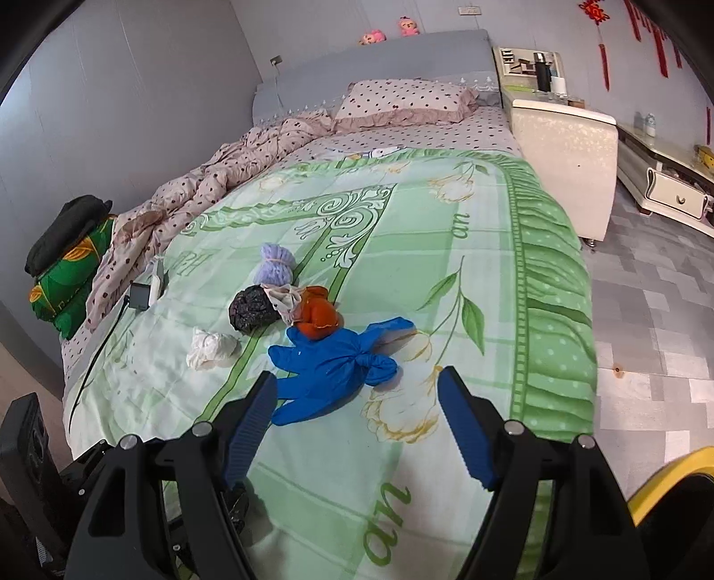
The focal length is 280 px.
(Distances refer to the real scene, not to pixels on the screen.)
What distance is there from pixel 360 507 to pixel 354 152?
1101mm

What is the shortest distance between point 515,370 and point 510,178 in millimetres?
371

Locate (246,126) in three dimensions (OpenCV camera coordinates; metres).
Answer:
(-0.985, -1.586, 1.935)

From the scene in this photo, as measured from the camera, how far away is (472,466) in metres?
0.073

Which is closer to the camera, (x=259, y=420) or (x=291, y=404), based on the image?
(x=259, y=420)

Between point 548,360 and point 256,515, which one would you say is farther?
point 548,360

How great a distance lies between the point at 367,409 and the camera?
223 mm

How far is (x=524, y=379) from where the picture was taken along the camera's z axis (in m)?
0.192

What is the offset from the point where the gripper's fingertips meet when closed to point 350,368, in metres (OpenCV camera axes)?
(-0.006, 0.019, 0.104)

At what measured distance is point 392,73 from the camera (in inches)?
51.40

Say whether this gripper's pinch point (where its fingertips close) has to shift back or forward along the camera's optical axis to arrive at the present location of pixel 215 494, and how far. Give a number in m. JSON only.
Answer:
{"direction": "back", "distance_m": 0.078}

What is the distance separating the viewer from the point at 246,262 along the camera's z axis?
19.30 inches

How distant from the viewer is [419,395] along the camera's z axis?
0.703 ft

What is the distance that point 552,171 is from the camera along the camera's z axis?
756 mm

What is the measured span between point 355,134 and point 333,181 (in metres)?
0.857

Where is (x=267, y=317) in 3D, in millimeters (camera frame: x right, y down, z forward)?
(-112, 16, 330)

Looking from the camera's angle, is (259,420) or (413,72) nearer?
(259,420)

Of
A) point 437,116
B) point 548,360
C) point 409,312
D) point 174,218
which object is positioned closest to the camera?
point 548,360

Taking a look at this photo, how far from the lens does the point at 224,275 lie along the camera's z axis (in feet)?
1.582

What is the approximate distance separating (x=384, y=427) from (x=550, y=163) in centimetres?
109.0

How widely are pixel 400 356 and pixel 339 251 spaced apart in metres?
0.221

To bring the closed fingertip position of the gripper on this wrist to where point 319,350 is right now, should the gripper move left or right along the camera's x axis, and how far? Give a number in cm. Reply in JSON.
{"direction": "left", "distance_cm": 3.7}

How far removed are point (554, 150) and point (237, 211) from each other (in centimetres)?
111.5

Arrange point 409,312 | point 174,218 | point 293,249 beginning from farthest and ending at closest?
1. point 174,218
2. point 293,249
3. point 409,312

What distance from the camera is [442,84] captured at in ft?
3.660

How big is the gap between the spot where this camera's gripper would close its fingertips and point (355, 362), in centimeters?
10.9

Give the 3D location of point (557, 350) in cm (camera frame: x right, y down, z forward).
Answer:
(18.3, 4.2, 19.9)
